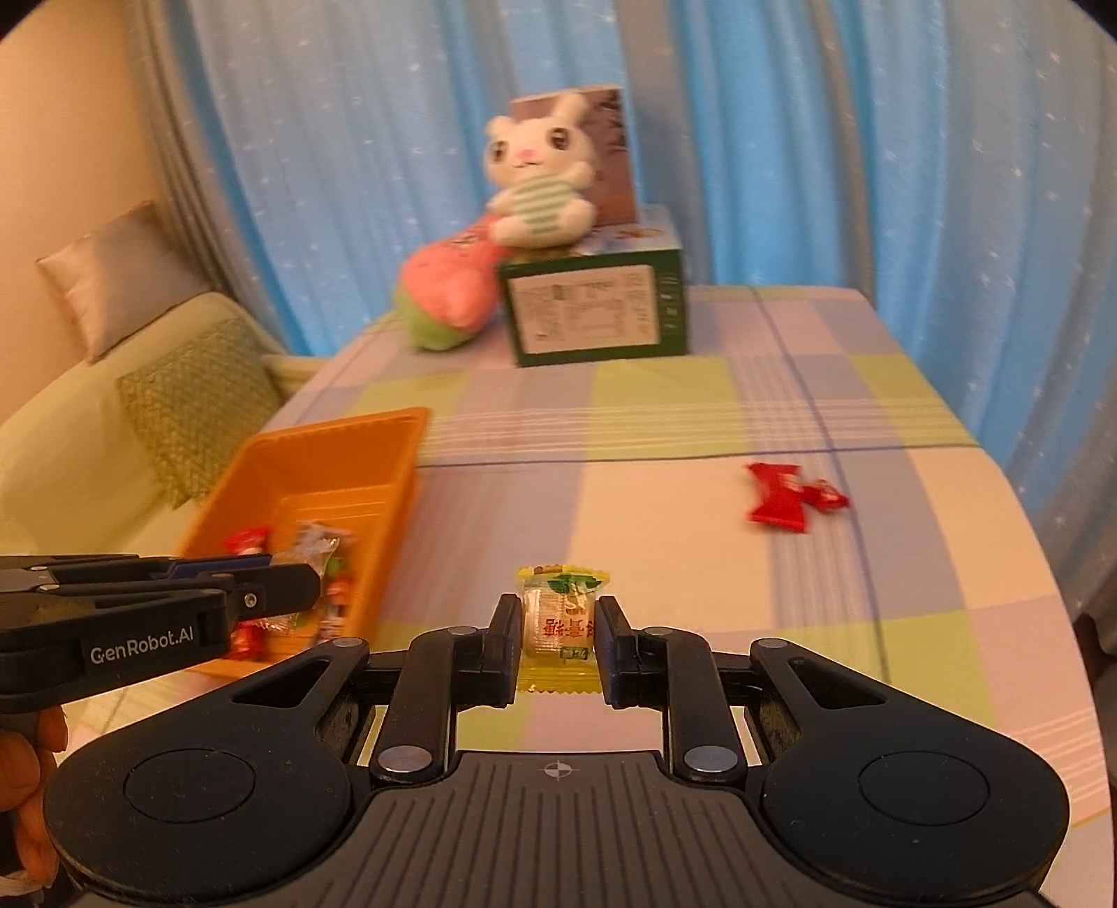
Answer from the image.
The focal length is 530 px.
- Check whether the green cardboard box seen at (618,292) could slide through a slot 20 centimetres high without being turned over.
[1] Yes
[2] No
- [1]
